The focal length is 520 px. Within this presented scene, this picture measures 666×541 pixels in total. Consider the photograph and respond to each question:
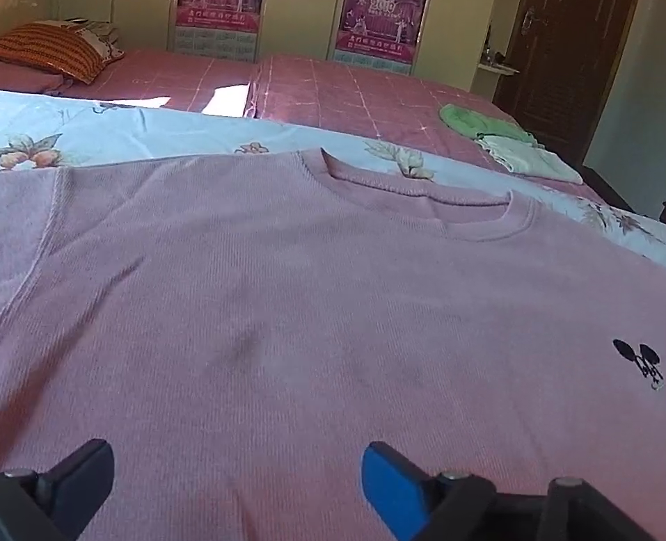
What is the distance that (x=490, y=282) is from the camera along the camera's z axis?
0.317 metres

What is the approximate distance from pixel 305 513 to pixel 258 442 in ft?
0.111

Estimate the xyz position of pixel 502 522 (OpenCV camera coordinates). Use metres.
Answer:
(0.035, 0.047, 0.089)

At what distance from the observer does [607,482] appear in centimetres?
20.8

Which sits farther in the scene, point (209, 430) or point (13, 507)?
point (209, 430)

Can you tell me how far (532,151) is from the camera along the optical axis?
1424mm

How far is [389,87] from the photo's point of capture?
1729 mm

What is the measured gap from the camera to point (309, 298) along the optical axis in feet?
0.858

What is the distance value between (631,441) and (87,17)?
254.8 cm

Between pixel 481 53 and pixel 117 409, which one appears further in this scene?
pixel 481 53

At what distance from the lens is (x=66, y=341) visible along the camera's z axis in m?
0.200

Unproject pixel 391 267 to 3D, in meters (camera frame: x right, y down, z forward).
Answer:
(0.034, -0.002, 0.301)

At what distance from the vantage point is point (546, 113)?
3.067m

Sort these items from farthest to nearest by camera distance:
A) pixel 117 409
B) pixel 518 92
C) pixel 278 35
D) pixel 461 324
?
pixel 518 92, pixel 278 35, pixel 461 324, pixel 117 409

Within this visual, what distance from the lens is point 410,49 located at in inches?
92.86

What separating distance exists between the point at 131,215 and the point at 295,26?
7.338 ft

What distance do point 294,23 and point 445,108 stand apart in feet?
3.446
